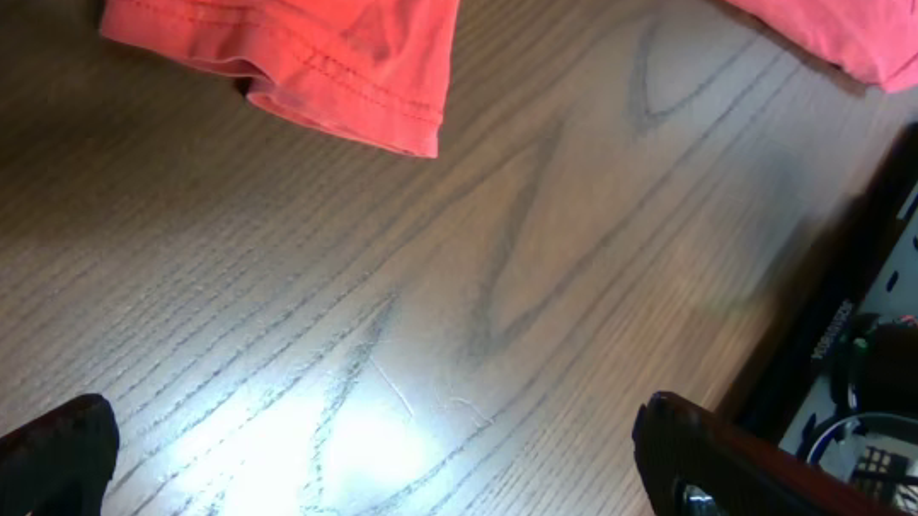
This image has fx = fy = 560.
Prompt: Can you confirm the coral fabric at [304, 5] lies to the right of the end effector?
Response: No.

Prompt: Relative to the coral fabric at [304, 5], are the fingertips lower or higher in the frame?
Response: Lower.

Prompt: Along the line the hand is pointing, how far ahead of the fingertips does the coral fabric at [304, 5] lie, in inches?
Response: 5.2

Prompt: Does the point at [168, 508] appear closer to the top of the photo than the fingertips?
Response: No.

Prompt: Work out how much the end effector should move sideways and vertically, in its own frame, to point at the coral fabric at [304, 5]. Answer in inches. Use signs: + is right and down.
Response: (-1.0, -2.2)

